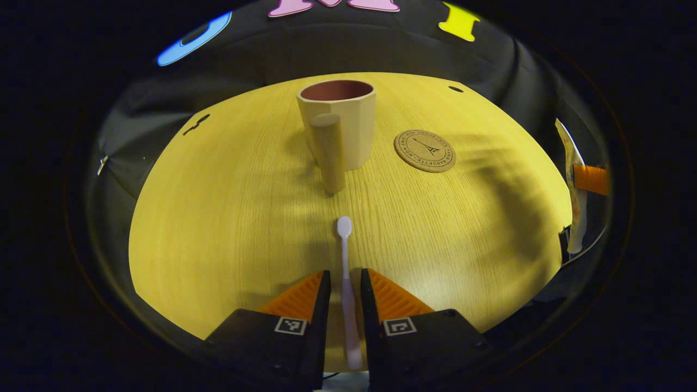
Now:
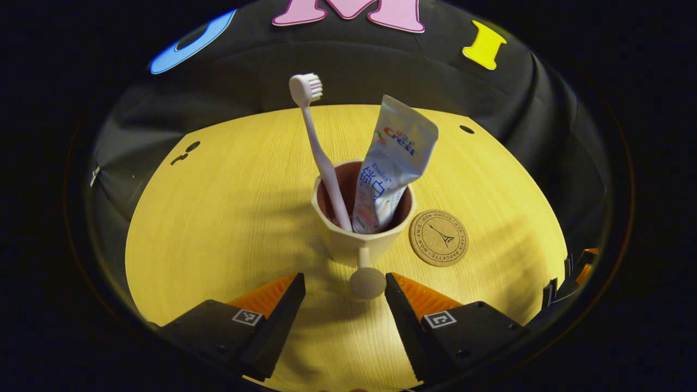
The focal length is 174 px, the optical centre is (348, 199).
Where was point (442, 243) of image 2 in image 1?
[427, 151]
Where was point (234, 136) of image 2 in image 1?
[244, 104]
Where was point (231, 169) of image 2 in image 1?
[241, 122]
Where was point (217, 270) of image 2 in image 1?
[219, 190]
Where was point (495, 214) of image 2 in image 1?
[483, 144]
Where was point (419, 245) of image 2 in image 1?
[403, 151]
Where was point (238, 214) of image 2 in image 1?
[245, 146]
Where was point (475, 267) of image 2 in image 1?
[468, 179]
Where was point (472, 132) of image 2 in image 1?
[461, 91]
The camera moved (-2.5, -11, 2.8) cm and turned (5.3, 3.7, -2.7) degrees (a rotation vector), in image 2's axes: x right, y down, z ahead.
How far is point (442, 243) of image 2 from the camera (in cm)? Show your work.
Same point in image 1: (427, 151)
Lens distortion: too large to triangulate
Depth by eye ≈ 19.6 cm
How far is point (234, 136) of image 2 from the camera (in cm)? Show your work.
Same point in image 1: (244, 104)
Lens distortion: too large to triangulate
Depth by eye ≈ 33.3 cm
